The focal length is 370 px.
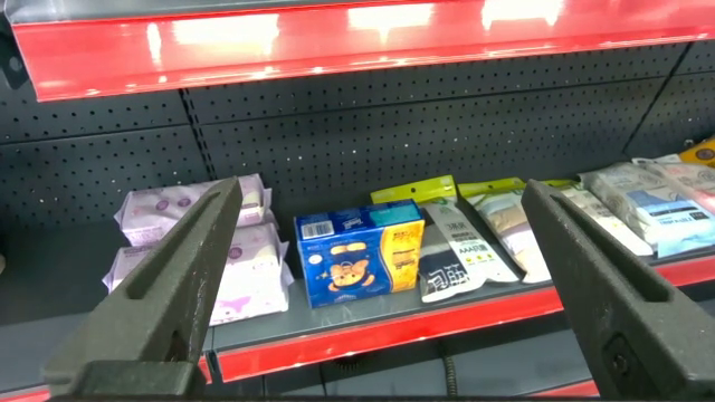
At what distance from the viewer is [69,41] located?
204mm

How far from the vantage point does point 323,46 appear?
8.92 inches

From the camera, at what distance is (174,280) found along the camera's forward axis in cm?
8.4

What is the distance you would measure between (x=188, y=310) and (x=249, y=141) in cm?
54.4

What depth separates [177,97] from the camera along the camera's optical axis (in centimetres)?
53.5

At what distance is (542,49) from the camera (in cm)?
24.6

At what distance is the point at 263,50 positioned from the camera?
223 millimetres

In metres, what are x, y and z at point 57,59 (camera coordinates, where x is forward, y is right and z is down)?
(0.206, -0.173, -0.087)

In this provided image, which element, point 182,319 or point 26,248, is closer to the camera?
point 182,319

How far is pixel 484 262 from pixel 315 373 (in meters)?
0.511

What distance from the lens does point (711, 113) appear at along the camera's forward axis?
748 mm

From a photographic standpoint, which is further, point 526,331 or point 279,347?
point 526,331

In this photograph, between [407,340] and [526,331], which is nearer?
[407,340]

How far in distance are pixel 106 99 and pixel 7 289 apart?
0.349 m

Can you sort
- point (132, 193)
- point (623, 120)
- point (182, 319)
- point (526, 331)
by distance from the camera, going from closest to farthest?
point (182, 319)
point (132, 193)
point (623, 120)
point (526, 331)

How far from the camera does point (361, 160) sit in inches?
25.88

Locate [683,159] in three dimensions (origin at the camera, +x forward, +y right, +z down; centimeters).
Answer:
(75.0, 68.4, -10.6)

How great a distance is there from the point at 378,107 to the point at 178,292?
556 mm

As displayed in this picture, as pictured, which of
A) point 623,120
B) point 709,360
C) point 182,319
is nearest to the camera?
point 709,360

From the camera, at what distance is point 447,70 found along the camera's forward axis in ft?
1.909

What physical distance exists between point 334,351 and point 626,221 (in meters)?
0.549

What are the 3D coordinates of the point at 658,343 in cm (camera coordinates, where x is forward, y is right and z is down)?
(6.8, 5.7, 2.5)

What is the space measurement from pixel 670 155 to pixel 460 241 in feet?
1.820
